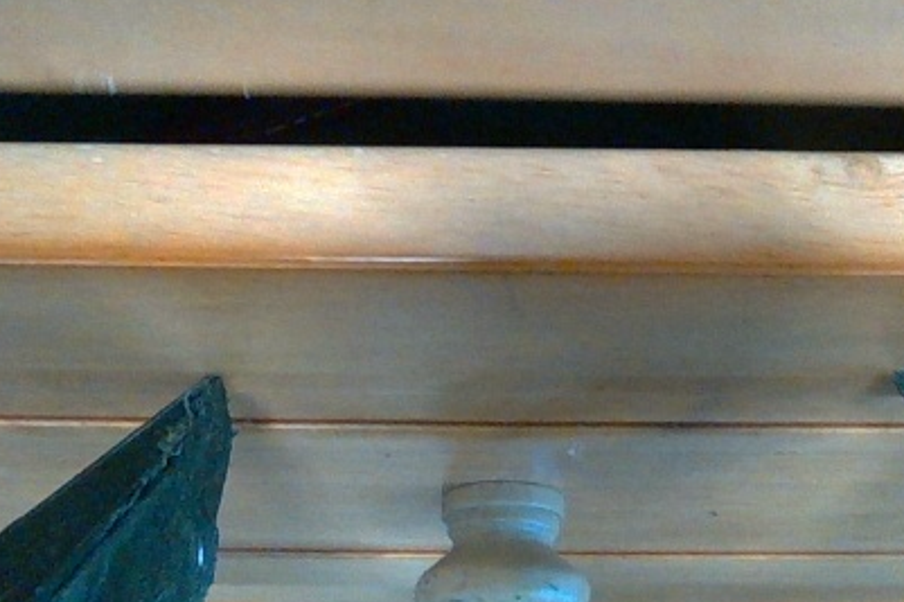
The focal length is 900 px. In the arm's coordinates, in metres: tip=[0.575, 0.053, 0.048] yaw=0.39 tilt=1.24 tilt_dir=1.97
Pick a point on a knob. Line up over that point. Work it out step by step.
Knob: pixel (501, 569)
Going straight down, the gripper lands at: (577, 397)
Gap right in the picture ~ -0.009 m
Gap up in the picture ~ -0.014 m
Picture right, in the arm's axes = (cos(yaw), sin(yaw)) = (cos(0.39), sin(0.39)) = (0.925, 0.380)
Picture up, in the arm's axes = (-sin(yaw), cos(yaw)) = (-0.380, 0.925)
Move = gap right * picture right + gap up * picture up = -0.009 * (0.925, 0.380) + (-0.014) * (-0.380, 0.925) = (-0.003, -0.016) m
Goal = tip + move = (0.575, 0.053) + (-0.003, -0.016) = (0.572, 0.037) m
Distance to move = sqrt((-0.003)**2 + (-0.016)**2) = 0.016 m
Already lined up (within 0.02 m)? 0.016 < 0.02, so yes
